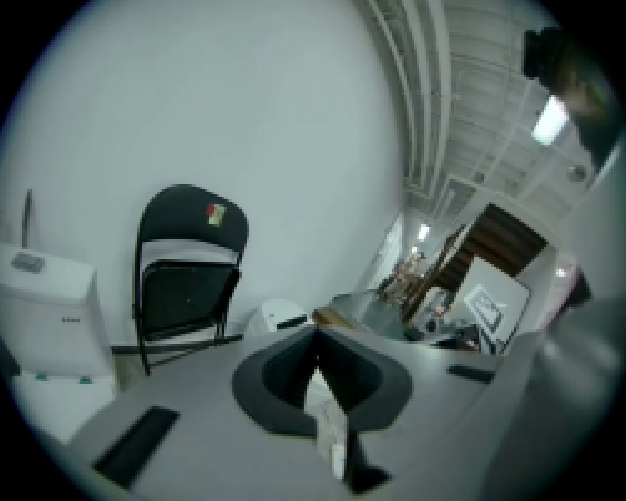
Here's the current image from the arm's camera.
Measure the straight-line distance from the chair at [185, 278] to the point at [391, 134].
203 centimetres
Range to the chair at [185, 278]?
45 centimetres
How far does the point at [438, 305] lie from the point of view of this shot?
210 centimetres
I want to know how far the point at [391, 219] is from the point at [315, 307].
213 centimetres
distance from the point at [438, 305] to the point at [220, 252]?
316 centimetres
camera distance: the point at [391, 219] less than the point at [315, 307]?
no
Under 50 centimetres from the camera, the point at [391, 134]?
no
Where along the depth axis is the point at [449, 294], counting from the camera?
205 centimetres
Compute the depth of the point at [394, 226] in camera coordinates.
300 centimetres
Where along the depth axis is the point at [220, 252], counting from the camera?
64 centimetres
